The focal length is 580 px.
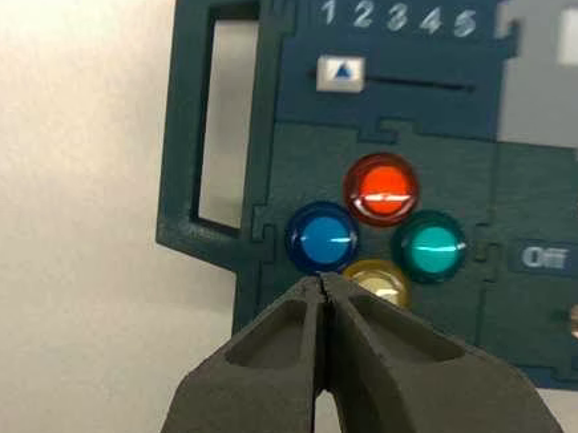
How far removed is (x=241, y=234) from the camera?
0.253 m

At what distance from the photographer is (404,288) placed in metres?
0.252

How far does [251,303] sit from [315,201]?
2.09 inches

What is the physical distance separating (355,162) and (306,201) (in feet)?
0.090

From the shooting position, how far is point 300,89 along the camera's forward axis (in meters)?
0.249

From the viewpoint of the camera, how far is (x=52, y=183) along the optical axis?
0.334 meters

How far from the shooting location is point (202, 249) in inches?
9.98

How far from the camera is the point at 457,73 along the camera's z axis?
0.827 ft

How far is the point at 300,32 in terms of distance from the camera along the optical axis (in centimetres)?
24.8

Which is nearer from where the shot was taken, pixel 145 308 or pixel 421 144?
pixel 421 144

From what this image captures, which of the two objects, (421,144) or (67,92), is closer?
(421,144)

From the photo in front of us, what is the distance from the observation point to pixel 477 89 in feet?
0.830

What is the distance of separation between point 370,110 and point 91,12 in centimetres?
18.4

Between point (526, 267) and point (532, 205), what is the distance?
2.8cm

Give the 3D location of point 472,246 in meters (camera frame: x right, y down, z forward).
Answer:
(0.081, 0.013, 0.257)

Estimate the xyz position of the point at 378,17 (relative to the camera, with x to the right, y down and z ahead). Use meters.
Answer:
(0.039, -0.087, 0.249)

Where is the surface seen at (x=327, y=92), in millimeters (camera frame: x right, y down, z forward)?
(17, -54, 250)

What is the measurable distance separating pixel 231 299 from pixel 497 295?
152 millimetres

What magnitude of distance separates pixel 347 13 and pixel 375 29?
0.014 meters

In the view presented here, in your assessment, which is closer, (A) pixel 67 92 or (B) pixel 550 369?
(B) pixel 550 369

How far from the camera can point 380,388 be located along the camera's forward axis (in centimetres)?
8.7
